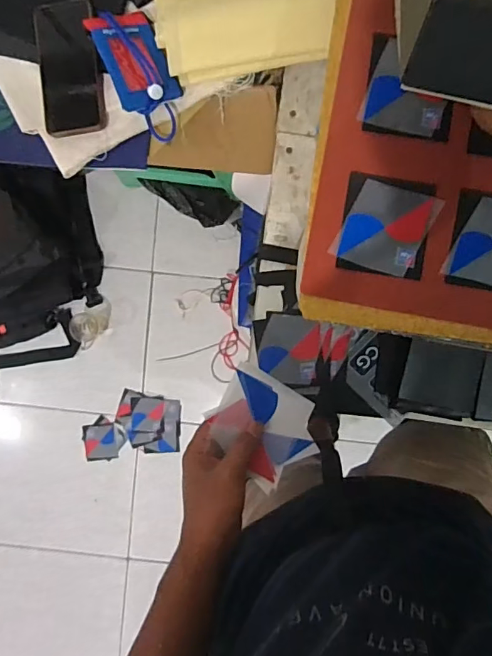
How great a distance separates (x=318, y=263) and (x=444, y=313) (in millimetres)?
146

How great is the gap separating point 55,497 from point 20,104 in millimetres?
1097

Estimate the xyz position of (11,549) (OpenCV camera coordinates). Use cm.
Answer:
(-65.8, 62.3, 142.0)

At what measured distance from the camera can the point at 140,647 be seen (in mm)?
402

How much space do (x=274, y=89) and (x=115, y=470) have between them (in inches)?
43.17

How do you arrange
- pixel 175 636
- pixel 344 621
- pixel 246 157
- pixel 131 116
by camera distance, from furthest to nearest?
pixel 246 157
pixel 131 116
pixel 175 636
pixel 344 621

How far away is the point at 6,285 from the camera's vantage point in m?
1.208

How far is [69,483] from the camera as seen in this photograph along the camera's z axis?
54.17 inches

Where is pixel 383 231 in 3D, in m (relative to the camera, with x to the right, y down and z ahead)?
(0.144, -0.101, 0.475)

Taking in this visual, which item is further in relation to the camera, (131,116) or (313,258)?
(131,116)

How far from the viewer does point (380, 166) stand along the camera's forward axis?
1.557ft

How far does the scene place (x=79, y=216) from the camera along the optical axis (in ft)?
4.118

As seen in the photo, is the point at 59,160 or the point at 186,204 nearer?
the point at 59,160

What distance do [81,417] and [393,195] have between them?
1.110m

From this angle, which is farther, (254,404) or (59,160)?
(59,160)

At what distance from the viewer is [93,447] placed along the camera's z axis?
1335 millimetres

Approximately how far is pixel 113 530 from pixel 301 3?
1.334 metres

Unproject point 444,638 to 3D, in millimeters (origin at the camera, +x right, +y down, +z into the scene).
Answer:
(124, 190, 290)

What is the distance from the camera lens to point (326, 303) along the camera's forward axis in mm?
494

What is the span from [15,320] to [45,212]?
1.003 feet

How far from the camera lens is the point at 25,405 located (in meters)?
1.354

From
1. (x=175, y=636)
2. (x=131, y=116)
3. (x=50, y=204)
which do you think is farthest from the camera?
(x=50, y=204)

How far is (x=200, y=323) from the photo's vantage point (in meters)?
1.280
